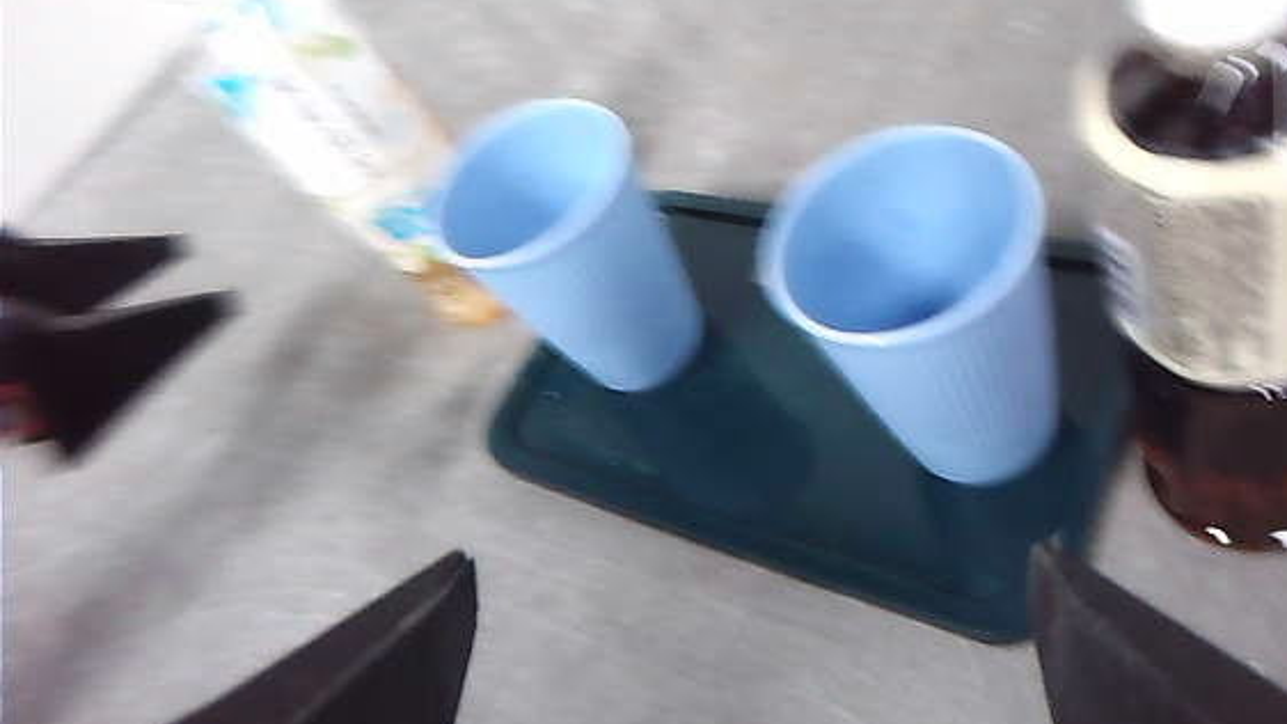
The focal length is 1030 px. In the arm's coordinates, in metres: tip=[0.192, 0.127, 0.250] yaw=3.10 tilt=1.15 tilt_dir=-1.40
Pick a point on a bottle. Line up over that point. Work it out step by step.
Bottle: at (1240, 129)
Going straight down, the gripper lands: below the picture
Gap right in the picture ≈ 0.081 m
Gap up in the picture ≈ 0.105 m
Picture right, in the arm's axes = (cos(yaw), sin(yaw)) = (cos(3.10), sin(3.10)) = (-0.999, 0.042)
Picture up, in the arm's axes = (-sin(yaw), cos(yaw)) = (-0.042, -0.999)
Move = gap right × picture right + gap up × picture up = 0.081 × (-0.999, 0.042) + 0.105 × (-0.042, -0.999) = (-0.085, -0.101) m
Target = tip + move = (0.192, 0.127) + (-0.085, -0.101) = (0.107, 0.026) m
Length of the move = √((-0.085)² + (-0.101)²) = 0.132 m
Lined up before the move (within 0.02 m)? 0.132 ≥ 0.02, so no
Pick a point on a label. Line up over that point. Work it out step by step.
Label: at (1249, 262)
Going straight down, the gripper lands: below the picture
Gap right in the picture ≈ 0.078 m
Gap up in the picture ≈ 0.098 m
Picture right, in the arm's axes = (cos(yaw), sin(yaw)) = (cos(3.10), sin(3.10)) = (-0.999, 0.042)
Picture up, in the arm's axes = (-sin(yaw), cos(yaw)) = (-0.042, -0.999)
Move = gap right × picture right + gap up × picture up = 0.078 × (-0.999, 0.042) + 0.098 × (-0.042, -0.999) = (-0.082, -0.095) m
Target = tip + move = (0.192, 0.127) + (-0.082, -0.095) = (0.110, 0.032) m
Length of the move = √((-0.082)² + (-0.095)²) = 0.125 m
Lined up before the move (within 0.02 m)? 0.125 ≥ 0.02, so no
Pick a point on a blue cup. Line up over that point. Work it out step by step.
Blue cup: at (903, 250)
Going straight down, the gripper lands: below the picture
Gap right in the picture ≈ -0.008 m
Gap up in the picture ≈ 0.201 m
Picture right, in the arm's axes = (cos(yaw), sin(yaw)) = (cos(3.10), sin(3.10)) = (-0.999, 0.042)
Picture up, in the arm's axes = (-sin(yaw), cos(yaw)) = (-0.042, -0.999)
Move = gap right × picture right + gap up × picture up = -0.008 × (-0.999, 0.042) + 0.201 × (-0.042, -0.999) = (0.000, -0.201) m
Target = tip + move = (0.192, 0.127) + (0.000, -0.201) = (0.192, -0.074) m
Length of the move = √(0.000² + (-0.201)²) = 0.201 m
Lined up before the move (within 0.02 m)? 0.201 ≥ 0.02, so no
